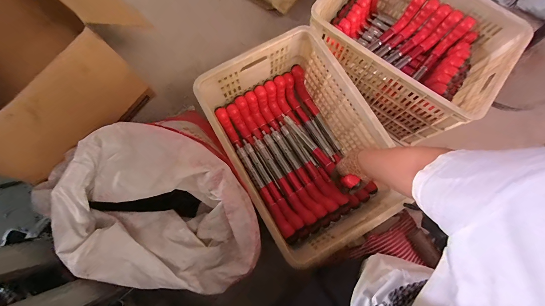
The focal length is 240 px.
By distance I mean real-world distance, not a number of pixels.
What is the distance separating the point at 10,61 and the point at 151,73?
439 mm

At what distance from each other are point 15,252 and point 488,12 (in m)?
1.220

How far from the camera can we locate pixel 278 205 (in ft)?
2.451

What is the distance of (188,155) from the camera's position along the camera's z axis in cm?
50.2

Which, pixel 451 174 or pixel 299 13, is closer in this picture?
pixel 451 174

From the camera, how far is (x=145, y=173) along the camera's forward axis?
19.67 inches

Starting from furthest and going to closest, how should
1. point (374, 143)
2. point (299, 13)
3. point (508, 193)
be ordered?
point (299, 13)
point (374, 143)
point (508, 193)

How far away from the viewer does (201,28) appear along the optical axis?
39.08 inches

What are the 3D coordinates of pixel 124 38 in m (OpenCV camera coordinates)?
(-0.530, -0.410, 0.874)

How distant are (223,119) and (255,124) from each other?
0.116 m

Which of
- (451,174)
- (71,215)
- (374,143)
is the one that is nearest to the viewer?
(451,174)

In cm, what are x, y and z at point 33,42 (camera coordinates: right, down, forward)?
(-85.3, -39.4, 86.8)

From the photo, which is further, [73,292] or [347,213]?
[347,213]

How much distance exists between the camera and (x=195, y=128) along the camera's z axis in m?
0.711

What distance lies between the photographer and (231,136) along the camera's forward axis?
824 millimetres

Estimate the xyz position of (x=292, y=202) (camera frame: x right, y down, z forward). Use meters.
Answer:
(0.060, 0.153, 0.753)

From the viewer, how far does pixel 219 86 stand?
2.229 ft

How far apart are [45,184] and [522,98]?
4.915 feet

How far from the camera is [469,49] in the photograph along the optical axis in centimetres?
73.9

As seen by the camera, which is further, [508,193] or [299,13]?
[299,13]

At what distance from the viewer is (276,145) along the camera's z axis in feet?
2.614

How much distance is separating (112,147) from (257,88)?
0.443 meters

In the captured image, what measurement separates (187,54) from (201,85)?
1.448 ft
